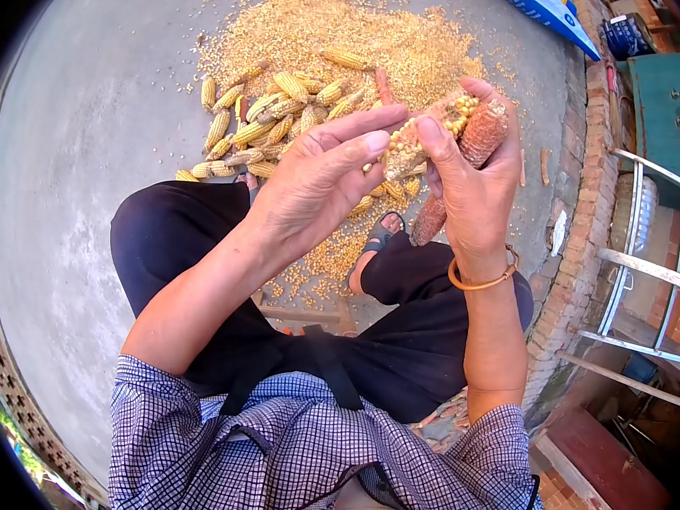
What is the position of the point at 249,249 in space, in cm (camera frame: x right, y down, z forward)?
(-6.9, -0.4, 19.1)

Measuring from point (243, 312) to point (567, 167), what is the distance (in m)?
1.217

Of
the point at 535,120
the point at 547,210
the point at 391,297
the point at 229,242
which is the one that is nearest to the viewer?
the point at 229,242

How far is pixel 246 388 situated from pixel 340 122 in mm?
359

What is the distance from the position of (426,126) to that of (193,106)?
71.9 cm

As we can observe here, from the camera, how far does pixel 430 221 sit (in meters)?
0.238

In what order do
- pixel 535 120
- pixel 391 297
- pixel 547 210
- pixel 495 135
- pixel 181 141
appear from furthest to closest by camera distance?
pixel 547 210 → pixel 535 120 → pixel 181 141 → pixel 391 297 → pixel 495 135

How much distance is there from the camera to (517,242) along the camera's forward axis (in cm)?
79.0

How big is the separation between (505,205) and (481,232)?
0.032m

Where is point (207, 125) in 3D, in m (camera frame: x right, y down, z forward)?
(-0.371, -0.350, 0.590)

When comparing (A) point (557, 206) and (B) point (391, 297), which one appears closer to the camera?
(B) point (391, 297)

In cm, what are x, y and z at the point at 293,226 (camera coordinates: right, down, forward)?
(-3.3, -2.0, 18.4)

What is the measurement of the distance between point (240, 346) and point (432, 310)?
27.6 centimetres

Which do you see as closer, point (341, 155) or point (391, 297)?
point (341, 155)

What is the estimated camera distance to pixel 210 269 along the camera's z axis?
0.197 m

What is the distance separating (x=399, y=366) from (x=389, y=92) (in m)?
0.604

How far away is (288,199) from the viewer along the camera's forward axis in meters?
0.171

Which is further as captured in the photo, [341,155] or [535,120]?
[535,120]

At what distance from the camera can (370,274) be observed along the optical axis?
613mm

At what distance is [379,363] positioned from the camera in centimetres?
37.1

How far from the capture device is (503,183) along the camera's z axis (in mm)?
156

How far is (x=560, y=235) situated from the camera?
2.644ft

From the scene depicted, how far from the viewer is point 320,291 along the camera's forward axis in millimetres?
758
